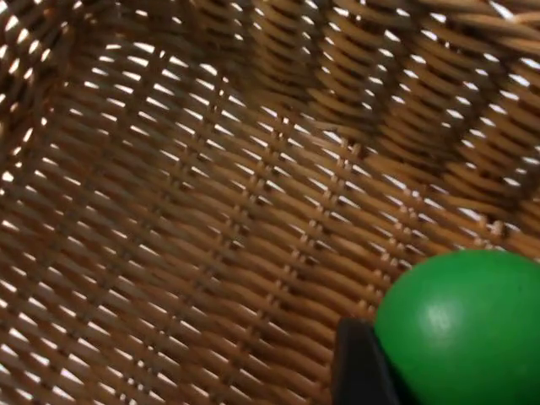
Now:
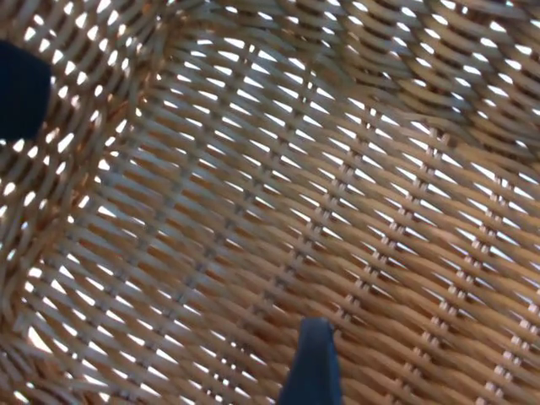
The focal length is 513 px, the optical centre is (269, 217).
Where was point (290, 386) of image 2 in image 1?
on the gripper
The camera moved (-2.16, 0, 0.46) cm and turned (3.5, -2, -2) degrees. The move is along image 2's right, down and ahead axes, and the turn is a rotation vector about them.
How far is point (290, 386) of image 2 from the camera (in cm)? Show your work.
In image 1: it moves with the camera, so can't triangulate
Estimated depth ≈ 8.8 cm
